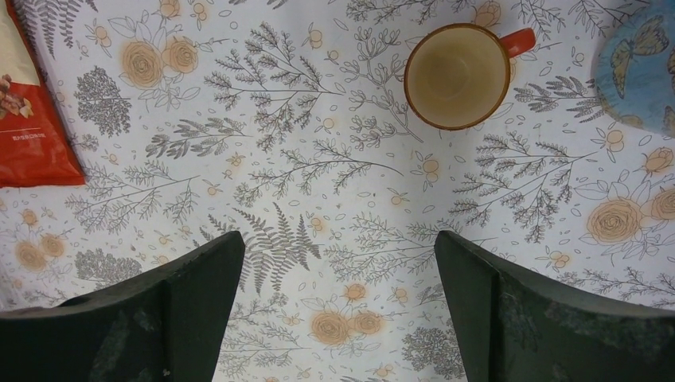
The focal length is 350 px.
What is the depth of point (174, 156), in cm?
32.9
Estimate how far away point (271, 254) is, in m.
0.348
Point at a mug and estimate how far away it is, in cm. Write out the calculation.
Location: (458, 67)
Endpoints: (420, 42), (506, 91)
Size in pixels = sqrt((506 - 420)**2 + (91 - 42)**2) = 99 px
Real size ~ 6.2 cm
Distance from the camera = focal length * real size / size in pixels = 350 * 6.2 / 99 = 21.9 cm
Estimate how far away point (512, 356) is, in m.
0.084
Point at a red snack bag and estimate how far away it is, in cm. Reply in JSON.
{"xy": [38, 161], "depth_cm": 33.8}
